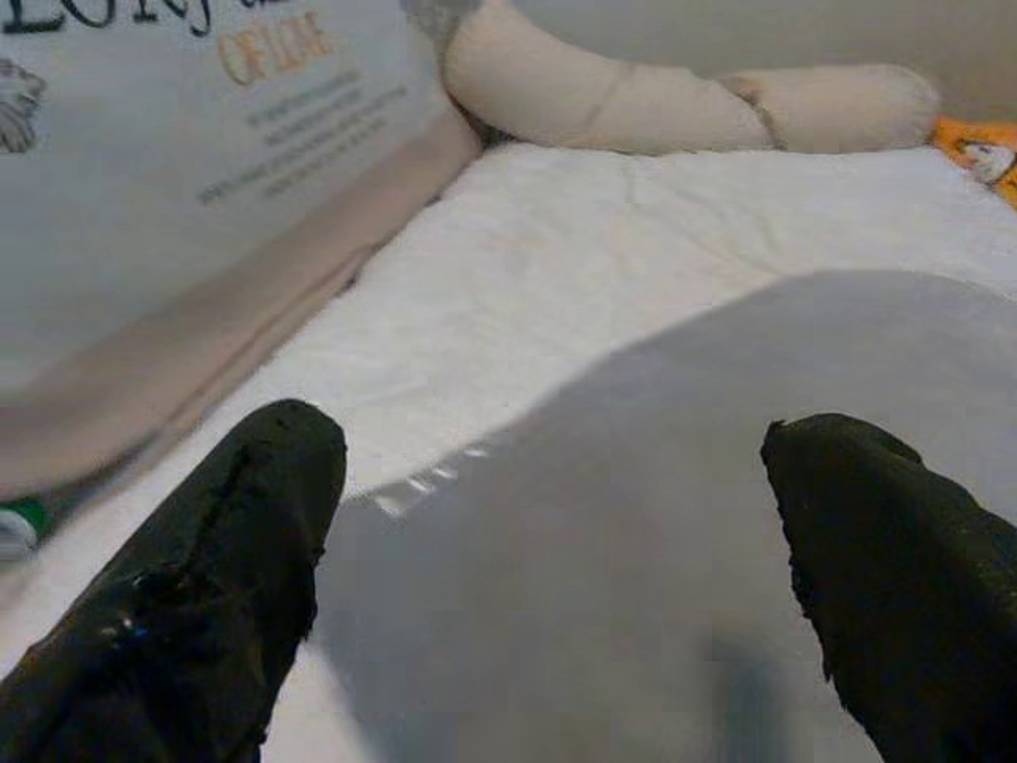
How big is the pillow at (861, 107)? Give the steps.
Real size ≈ 24.2 cm
Edge pixels: (760, 112), (937, 105)
Size in pixels = √((937 - 760)² + (112 - 105)²) = 177 px
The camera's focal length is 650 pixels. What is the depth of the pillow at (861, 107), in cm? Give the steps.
Distance from the camera = focal length × real size / size in pixels = 650 × 24.2 / 177 = 88.9 cm
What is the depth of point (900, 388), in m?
0.229
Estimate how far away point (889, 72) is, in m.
0.914
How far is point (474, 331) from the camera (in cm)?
54.6
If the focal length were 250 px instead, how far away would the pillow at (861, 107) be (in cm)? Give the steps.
Distance from the camera = focal length × real size / size in pixels = 250 × 24.2 / 177 = 34.2 cm
